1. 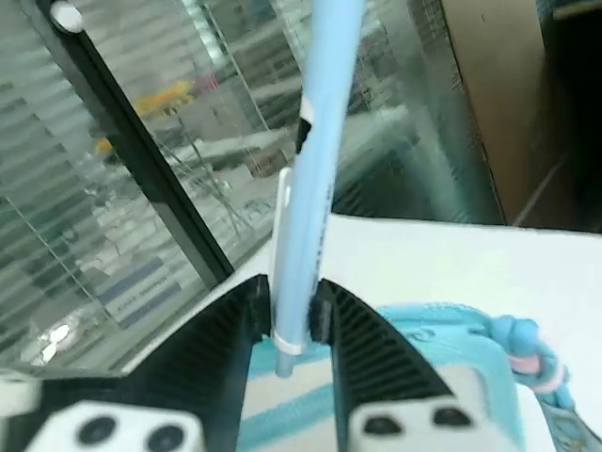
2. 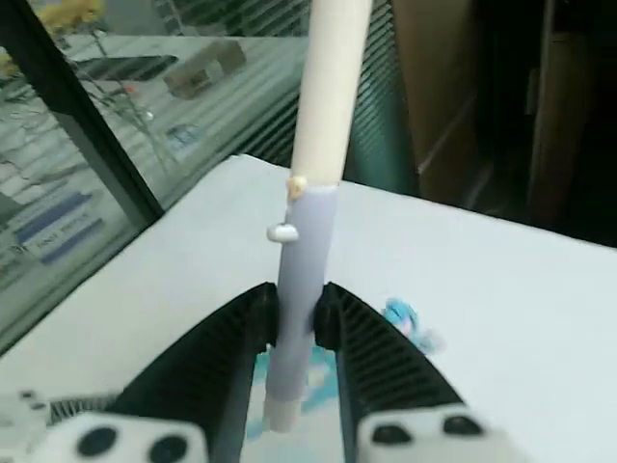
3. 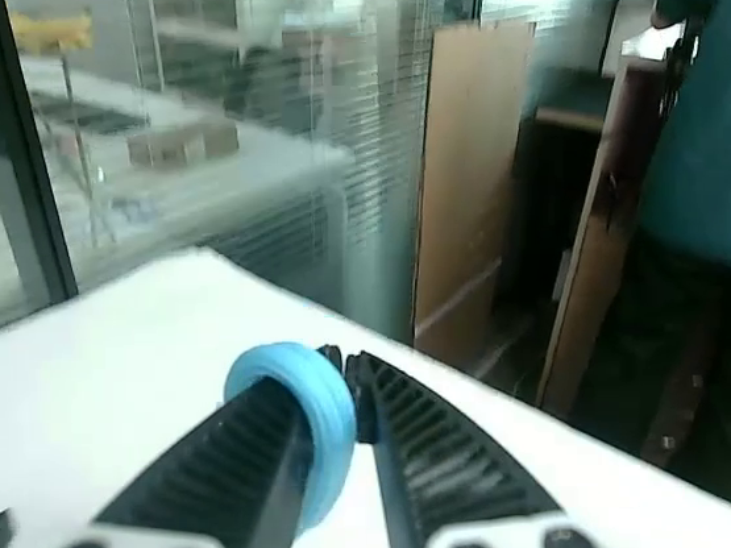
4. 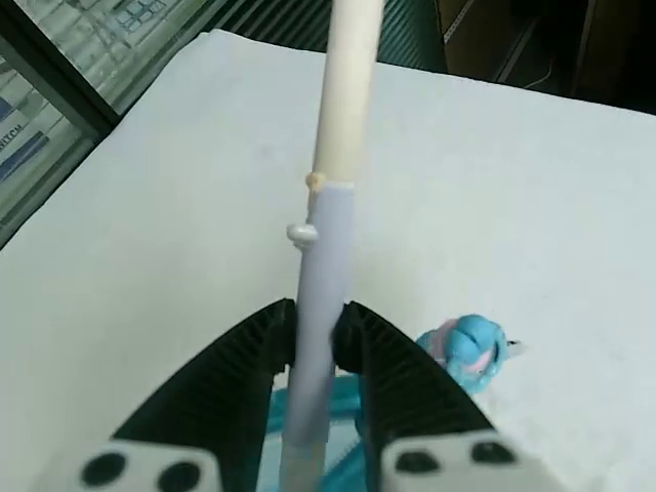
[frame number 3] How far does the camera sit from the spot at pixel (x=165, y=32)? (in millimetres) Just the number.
768

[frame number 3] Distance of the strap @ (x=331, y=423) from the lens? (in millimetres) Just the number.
119

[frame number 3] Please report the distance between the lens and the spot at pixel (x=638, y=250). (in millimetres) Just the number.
1032

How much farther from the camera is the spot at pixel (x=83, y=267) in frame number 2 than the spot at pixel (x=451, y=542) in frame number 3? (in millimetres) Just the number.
654

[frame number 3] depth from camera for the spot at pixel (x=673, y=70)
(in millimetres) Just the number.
1040

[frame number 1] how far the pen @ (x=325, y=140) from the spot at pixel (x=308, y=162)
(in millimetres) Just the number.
7

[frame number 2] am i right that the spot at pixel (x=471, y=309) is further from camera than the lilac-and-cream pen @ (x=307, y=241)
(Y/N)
Y

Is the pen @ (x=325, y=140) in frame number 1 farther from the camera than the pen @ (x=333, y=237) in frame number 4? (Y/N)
N

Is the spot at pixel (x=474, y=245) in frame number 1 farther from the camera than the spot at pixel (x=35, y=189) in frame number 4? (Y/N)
N

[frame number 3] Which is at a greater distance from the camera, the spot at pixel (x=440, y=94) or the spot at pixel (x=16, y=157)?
spot at pixel (x=440, y=94)

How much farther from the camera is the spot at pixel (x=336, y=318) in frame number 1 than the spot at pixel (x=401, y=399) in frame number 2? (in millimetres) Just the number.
27

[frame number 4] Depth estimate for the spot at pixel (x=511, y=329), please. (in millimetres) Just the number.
328

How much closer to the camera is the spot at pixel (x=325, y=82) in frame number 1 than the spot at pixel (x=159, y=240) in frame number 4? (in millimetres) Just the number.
369

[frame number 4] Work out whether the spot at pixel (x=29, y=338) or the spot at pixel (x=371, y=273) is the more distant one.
spot at pixel (x=29, y=338)

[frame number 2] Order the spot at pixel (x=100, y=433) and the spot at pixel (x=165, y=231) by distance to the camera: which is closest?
spot at pixel (x=100, y=433)

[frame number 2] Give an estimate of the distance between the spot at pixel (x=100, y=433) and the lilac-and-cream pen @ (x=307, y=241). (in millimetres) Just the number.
70

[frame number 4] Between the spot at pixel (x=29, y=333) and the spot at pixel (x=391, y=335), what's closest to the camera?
spot at pixel (x=391, y=335)

